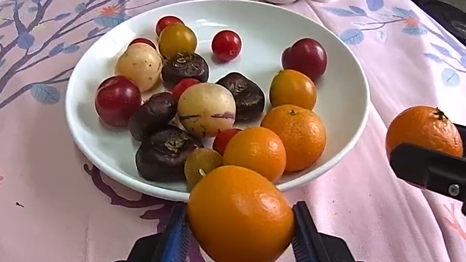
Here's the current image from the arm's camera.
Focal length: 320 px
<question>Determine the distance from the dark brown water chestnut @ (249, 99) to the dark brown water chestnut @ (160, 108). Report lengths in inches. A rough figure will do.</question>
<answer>3 in</answer>
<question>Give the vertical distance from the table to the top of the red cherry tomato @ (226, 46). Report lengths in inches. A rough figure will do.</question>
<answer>1 in</answer>
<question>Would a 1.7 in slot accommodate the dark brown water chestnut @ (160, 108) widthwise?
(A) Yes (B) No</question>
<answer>(A)</answer>
